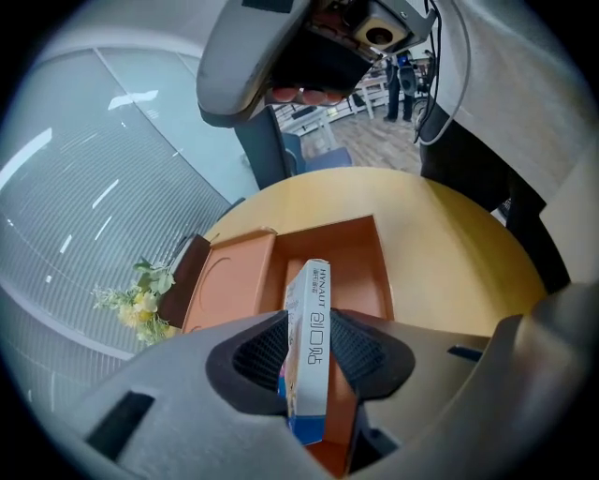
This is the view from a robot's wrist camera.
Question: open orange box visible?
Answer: Yes

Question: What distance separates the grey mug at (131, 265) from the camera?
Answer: Can't see any grey mug

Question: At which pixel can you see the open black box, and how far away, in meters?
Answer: Not found

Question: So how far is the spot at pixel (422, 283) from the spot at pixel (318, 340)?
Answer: 0.127 meters

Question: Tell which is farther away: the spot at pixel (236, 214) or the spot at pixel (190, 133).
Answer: The spot at pixel (190, 133)

